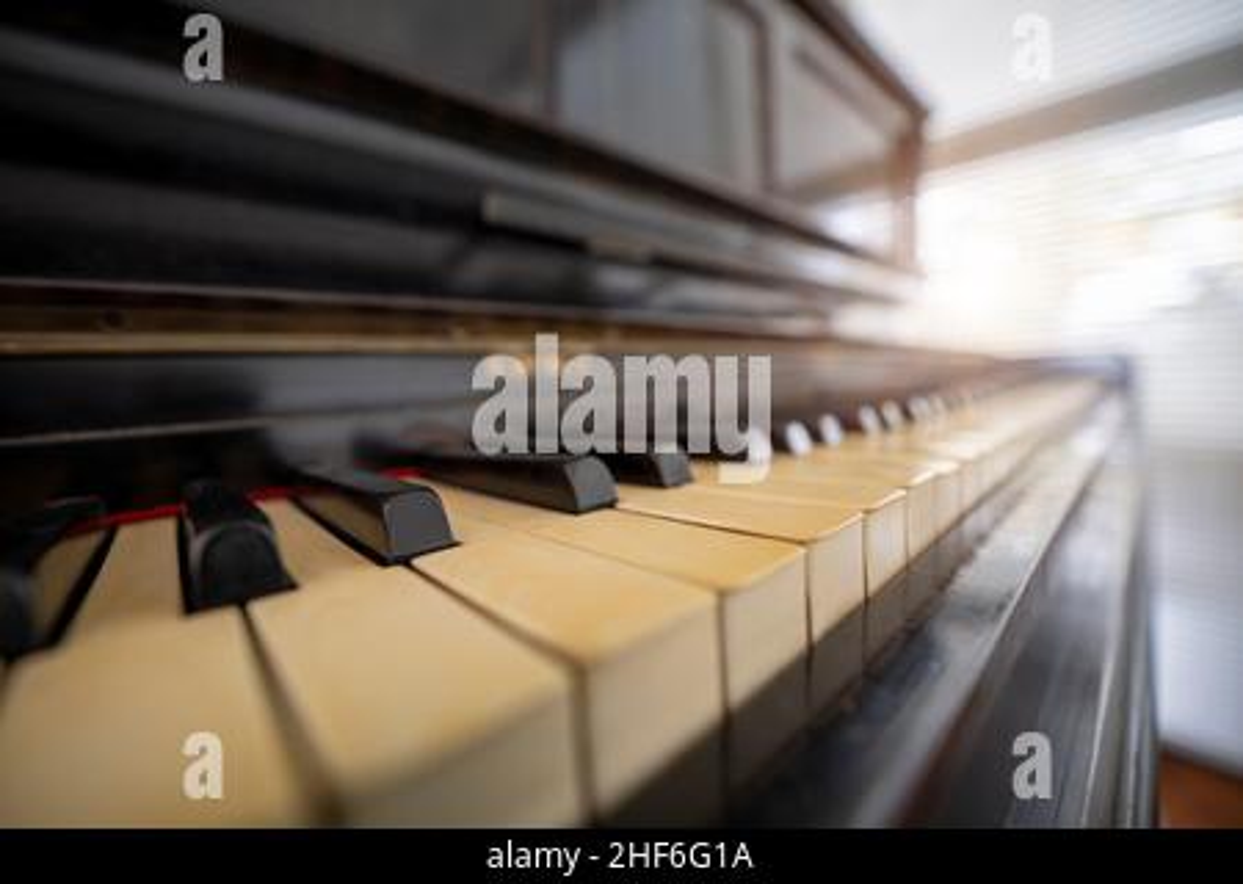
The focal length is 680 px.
- Planning a pinch grasp: is the black piano key at x=526, y=476 narrower than the 24 millimetres finger gap?
- Yep
- At what distance from the camera does the black piano key at x=526, y=476 appear, in millimetres? No need to be exact. Say it as you would aloud.
- One hundred eighty-four millimetres
